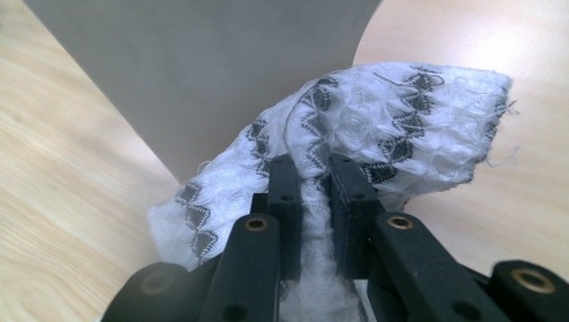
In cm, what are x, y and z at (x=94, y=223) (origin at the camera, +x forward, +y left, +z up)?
(17.5, 11.4, -3.8)

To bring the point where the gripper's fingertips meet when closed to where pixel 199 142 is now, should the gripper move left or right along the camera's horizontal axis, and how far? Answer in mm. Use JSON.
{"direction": "left", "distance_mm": 54}

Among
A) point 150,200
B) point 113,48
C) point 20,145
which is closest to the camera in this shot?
point 113,48

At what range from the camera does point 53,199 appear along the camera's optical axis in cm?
18.4

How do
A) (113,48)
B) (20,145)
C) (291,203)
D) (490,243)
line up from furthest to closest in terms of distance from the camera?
(20,145) → (490,243) → (113,48) → (291,203)

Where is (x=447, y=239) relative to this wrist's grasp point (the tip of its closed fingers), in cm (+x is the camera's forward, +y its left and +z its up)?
(4.7, -8.1, -3.7)

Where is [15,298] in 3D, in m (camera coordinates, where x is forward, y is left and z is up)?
(0.156, 0.144, -0.074)

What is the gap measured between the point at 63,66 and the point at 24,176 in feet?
0.349

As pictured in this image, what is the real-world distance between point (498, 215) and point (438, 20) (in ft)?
0.573

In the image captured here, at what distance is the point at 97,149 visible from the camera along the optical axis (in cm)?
20.1

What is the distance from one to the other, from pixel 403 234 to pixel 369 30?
0.748 ft

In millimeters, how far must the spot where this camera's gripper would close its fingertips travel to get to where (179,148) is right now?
78

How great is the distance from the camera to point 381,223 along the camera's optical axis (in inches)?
2.71

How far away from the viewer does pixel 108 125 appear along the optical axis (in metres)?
0.212

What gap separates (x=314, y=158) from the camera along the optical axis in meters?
0.093

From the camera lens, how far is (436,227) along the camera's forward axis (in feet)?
0.534

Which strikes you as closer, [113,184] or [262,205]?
[262,205]

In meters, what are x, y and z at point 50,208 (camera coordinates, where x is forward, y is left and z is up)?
(0.181, 0.146, -0.030)

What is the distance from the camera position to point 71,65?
0.247 m

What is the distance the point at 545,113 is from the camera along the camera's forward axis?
0.196m

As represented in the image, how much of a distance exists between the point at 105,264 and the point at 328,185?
143 mm

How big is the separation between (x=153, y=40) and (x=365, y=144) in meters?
0.081

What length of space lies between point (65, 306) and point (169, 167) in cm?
9.0

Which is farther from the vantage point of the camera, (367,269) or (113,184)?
(113,184)

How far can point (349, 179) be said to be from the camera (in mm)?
82

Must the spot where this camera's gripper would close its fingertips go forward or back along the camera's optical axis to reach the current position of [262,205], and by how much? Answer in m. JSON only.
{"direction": "back", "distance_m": 0.031}

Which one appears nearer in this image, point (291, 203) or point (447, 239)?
point (291, 203)
